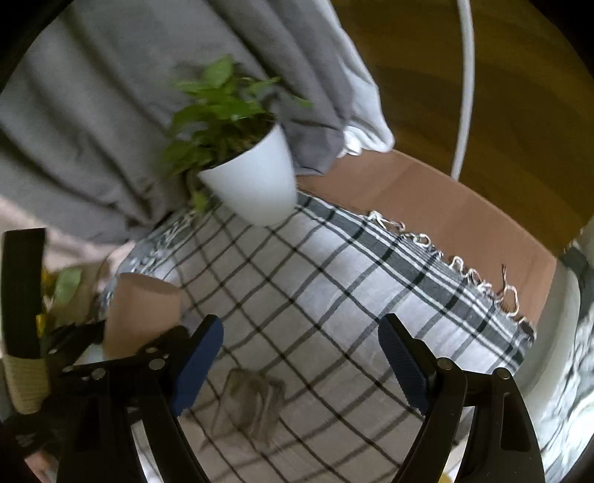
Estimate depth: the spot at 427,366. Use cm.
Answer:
around 6.8 centimetres
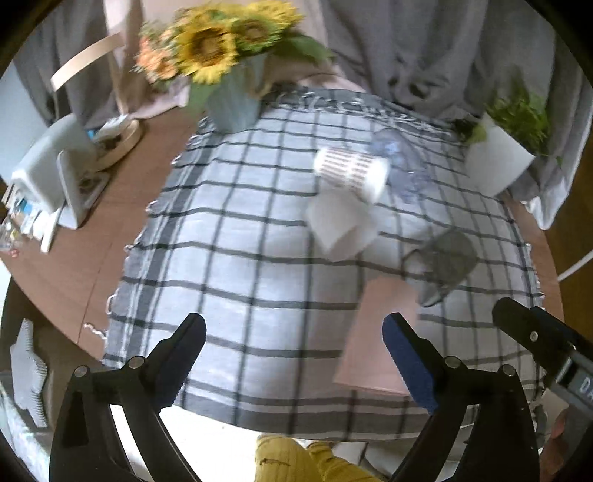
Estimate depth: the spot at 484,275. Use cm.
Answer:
around 26.3 centimetres
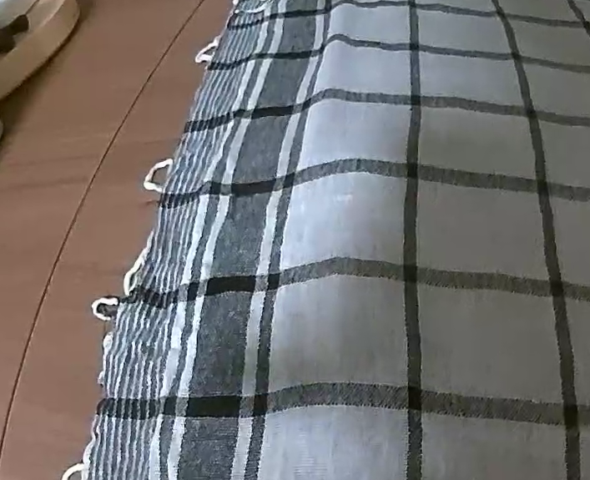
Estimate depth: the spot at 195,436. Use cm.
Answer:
around 18.6 centimetres
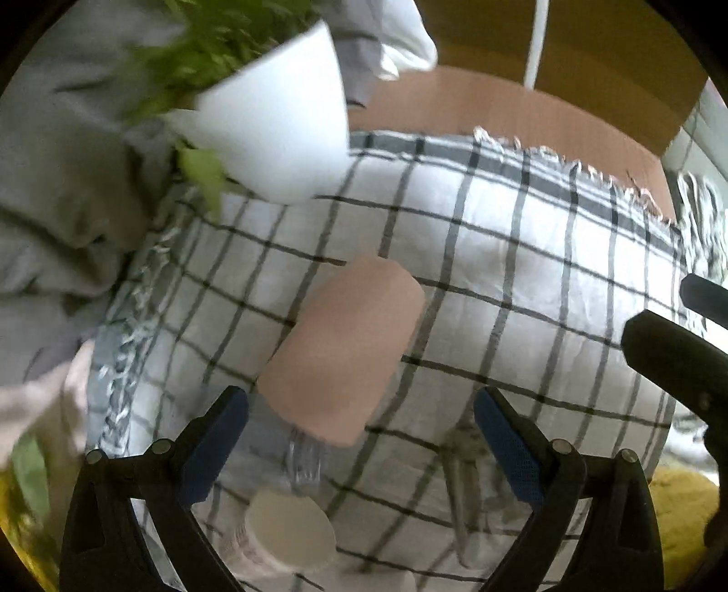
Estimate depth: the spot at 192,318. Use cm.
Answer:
around 24.9 centimetres
